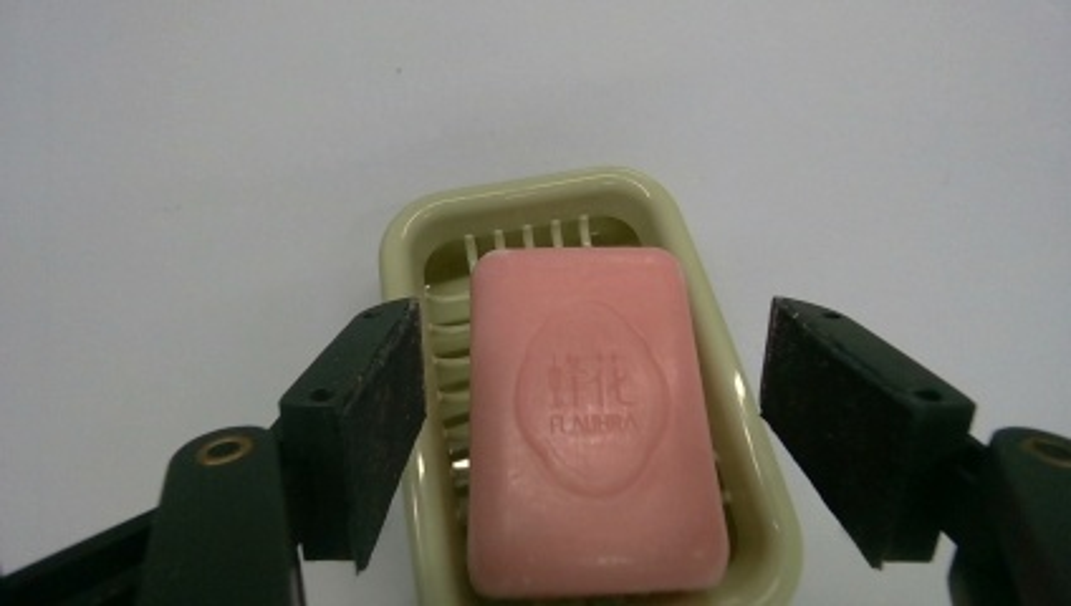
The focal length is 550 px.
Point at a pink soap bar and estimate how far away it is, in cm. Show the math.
Pixel: (597, 516)
Edge pixels: (471, 426), (705, 417)
Size in pixels = √((705 - 471)² + (426 - 417)²) = 234 px
Physical size ≈ 4.9 cm
Depth = focal length · physical size / size in pixels = 550 · 4.9 / 234 = 11.5 cm
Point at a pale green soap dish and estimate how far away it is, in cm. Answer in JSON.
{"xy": [599, 208], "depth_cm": 16.1}
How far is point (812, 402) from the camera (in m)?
0.085
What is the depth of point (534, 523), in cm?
10.5
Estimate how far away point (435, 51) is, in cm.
22.0
